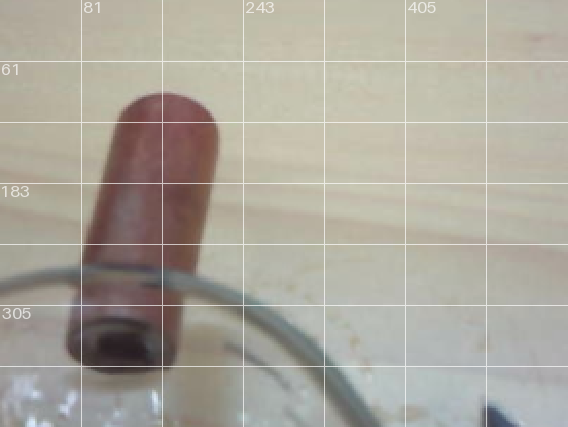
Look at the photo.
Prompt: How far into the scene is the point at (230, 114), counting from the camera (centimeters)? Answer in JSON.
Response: {"answer_cm": 17.8}

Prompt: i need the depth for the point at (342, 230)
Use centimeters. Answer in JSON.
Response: {"answer_cm": 14.6}

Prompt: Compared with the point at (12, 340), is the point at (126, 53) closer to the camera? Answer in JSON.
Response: {"answer": false}

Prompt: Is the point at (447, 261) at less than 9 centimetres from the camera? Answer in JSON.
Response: {"answer": false}

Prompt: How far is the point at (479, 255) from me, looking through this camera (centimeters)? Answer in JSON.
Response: {"answer_cm": 14.0}

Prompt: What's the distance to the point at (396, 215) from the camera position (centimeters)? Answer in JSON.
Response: {"answer_cm": 14.9}

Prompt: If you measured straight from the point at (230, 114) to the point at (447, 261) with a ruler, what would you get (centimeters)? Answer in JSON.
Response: {"answer_cm": 7.4}

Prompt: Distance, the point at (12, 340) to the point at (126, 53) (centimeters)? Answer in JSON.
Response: {"answer_cm": 10.6}

